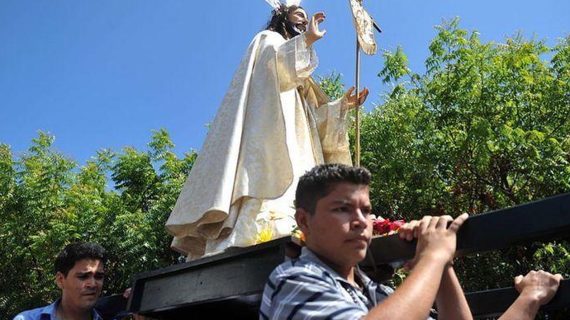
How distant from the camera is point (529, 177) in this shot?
37.1 ft

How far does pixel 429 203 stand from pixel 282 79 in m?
8.55

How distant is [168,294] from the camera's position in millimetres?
2647

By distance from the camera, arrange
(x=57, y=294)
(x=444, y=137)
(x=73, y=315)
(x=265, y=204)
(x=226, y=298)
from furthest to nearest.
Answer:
(x=57, y=294), (x=444, y=137), (x=265, y=204), (x=73, y=315), (x=226, y=298)

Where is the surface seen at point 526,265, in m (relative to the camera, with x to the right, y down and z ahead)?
(4.54, 1.98, 10.89)

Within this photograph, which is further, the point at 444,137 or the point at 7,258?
the point at 7,258

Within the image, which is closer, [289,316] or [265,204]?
[289,316]

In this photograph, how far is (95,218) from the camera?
1434 centimetres

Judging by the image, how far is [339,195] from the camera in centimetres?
192

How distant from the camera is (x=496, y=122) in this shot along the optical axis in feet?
40.1

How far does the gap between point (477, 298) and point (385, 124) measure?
36.3 feet

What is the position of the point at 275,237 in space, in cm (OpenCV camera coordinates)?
(-6, 51, 386)

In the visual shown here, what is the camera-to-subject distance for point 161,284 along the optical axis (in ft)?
8.92

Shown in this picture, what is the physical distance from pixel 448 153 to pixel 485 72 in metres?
2.19

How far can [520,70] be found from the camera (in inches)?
481

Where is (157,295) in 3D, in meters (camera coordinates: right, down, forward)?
(-0.59, 0.63, 2.70)

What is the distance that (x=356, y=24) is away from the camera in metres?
4.71

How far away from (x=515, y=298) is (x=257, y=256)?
110 centimetres

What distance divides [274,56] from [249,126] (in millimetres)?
646

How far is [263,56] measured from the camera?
4.77 meters

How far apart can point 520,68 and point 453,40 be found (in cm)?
153

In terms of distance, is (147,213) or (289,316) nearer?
(289,316)

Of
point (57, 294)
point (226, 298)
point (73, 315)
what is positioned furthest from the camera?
point (57, 294)
